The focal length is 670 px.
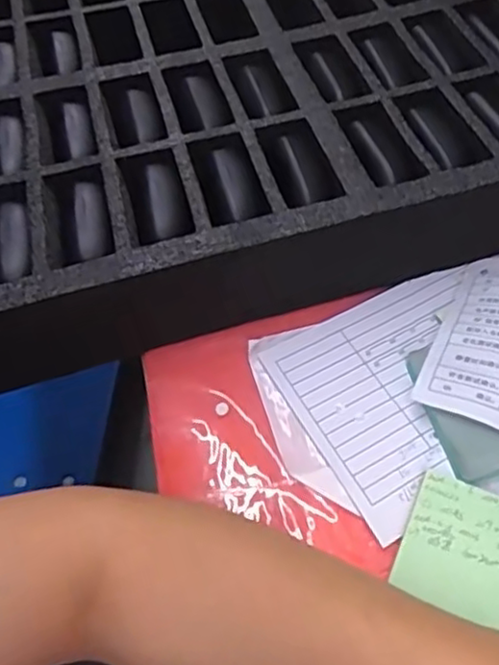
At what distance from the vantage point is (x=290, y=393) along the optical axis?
0.435 meters

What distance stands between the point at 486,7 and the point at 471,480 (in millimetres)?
407

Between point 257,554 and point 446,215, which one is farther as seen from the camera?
point 446,215

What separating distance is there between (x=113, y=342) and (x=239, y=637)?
0.202 m

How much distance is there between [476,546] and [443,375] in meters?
0.102

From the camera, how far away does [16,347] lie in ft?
1.377

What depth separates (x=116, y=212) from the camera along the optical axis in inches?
16.95

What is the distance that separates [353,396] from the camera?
0.430 metres

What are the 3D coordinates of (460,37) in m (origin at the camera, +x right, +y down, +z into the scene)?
(0.175, -0.245, 0.521)

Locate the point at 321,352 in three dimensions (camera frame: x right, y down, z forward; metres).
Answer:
(0.050, 0.012, 0.449)

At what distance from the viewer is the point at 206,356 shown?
1.505 ft

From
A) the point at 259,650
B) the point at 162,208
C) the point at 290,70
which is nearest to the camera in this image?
the point at 259,650

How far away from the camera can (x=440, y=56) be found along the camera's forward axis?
508 mm

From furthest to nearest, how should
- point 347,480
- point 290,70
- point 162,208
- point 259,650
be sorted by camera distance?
point 290,70
point 162,208
point 347,480
point 259,650

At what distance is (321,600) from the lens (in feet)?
0.999

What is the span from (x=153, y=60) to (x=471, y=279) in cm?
30.9

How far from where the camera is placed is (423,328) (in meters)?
0.455

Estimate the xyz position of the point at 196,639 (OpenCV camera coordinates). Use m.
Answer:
(-0.022, 0.135, 0.312)

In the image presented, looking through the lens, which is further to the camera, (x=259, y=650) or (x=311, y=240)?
(x=311, y=240)

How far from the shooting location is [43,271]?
1.339 feet

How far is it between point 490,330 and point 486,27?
280mm

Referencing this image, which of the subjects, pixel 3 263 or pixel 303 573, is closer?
pixel 303 573

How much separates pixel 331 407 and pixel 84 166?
9.34 inches
